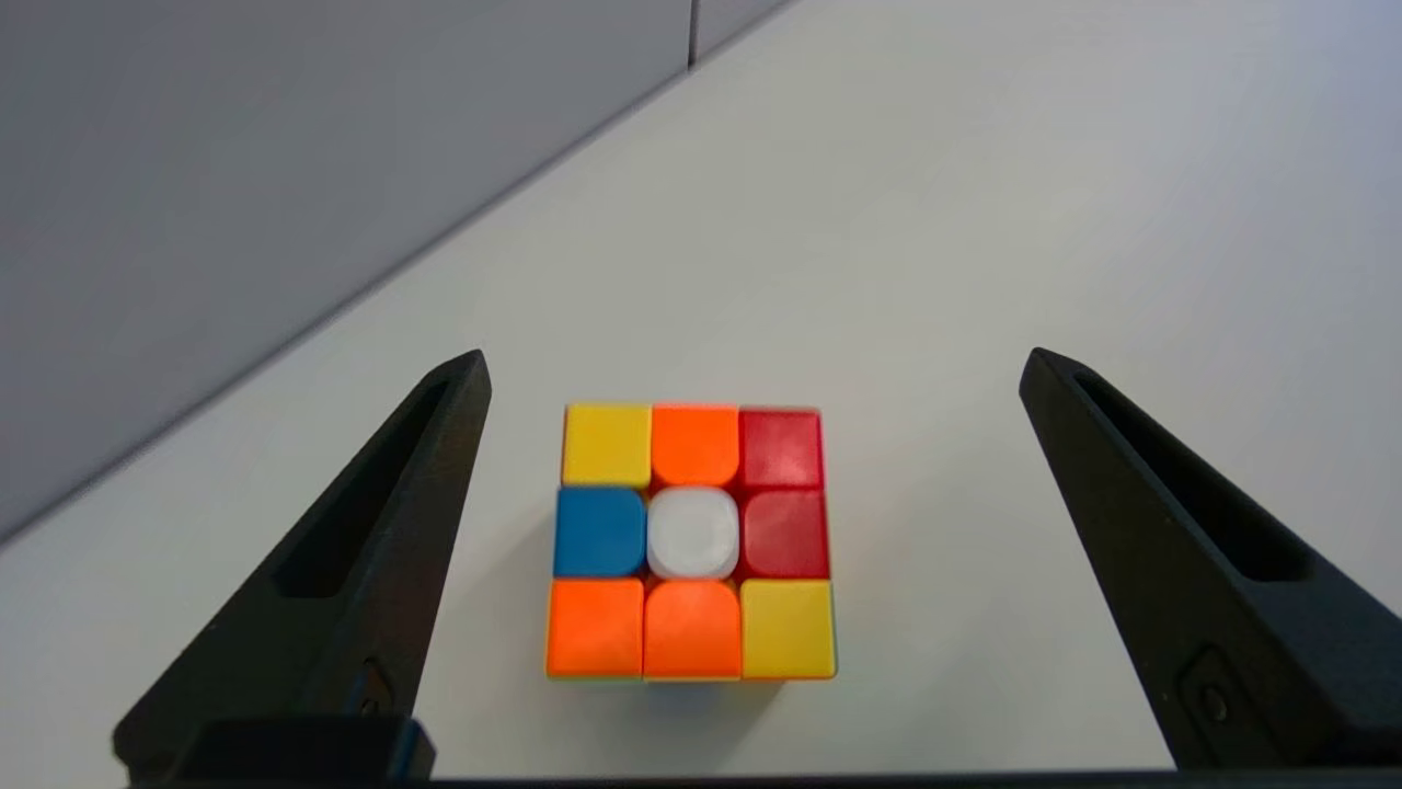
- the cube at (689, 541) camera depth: 14.7 centimeters
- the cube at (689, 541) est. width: 5.7 centimeters
